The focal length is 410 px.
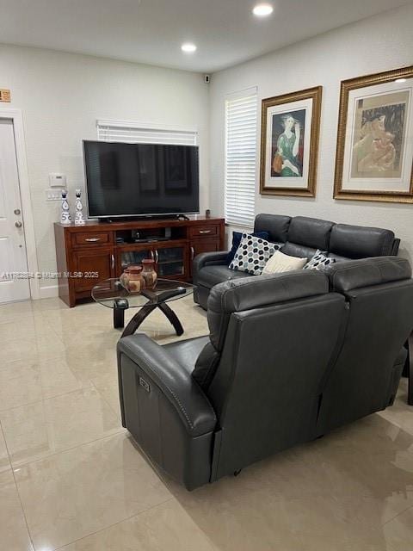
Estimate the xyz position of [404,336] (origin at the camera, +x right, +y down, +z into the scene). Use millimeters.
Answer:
(1007, 308, 2080)

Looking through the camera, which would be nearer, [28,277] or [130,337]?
[130,337]

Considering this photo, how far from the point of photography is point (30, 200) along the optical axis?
176 inches

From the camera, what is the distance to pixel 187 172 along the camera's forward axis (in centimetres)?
505

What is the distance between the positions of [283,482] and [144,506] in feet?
2.13

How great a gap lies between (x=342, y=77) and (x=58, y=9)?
2416 millimetres

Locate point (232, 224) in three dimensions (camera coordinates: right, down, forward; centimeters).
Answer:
(34, -67, 537)

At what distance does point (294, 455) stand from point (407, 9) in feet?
10.6

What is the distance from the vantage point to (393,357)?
2.14m

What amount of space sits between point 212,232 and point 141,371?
136 inches

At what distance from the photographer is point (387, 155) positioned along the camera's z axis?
3338mm

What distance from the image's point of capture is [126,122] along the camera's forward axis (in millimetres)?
4875

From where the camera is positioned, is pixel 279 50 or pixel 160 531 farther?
pixel 279 50

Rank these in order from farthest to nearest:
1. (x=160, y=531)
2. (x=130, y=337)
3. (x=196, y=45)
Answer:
(x=196, y=45)
(x=130, y=337)
(x=160, y=531)

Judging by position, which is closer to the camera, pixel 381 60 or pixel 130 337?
pixel 130 337

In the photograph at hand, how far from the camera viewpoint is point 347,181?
3.72 meters

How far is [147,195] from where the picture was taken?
4816 mm

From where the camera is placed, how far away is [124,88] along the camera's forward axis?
479 cm

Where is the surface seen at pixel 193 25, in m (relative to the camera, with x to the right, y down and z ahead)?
(-0.11, -2.15, 3.52)

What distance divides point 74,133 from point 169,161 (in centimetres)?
110

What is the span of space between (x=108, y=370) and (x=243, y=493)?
151cm

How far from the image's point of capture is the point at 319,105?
12.8 feet

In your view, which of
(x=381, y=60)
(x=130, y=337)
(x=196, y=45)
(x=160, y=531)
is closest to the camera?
(x=160, y=531)
